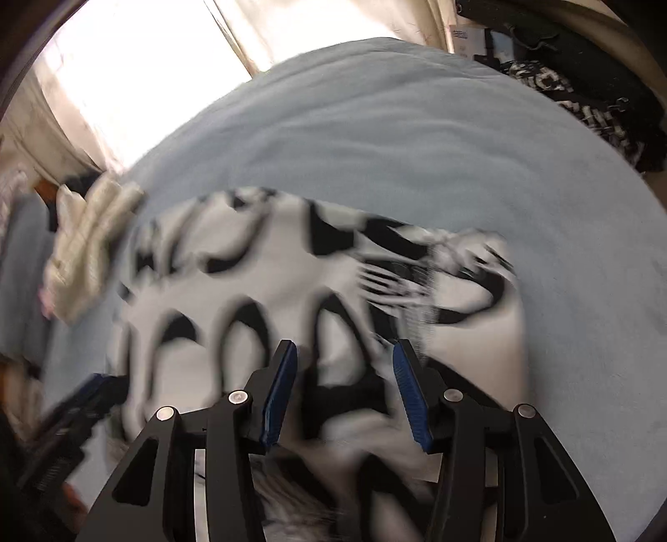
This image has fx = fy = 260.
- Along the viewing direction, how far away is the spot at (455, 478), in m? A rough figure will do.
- 0.04 m
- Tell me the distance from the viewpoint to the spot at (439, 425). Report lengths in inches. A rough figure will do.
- 3 in
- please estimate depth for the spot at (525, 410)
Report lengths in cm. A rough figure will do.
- 6 cm
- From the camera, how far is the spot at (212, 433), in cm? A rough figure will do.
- 6 cm
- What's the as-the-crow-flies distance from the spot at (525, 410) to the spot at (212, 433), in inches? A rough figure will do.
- 4 in
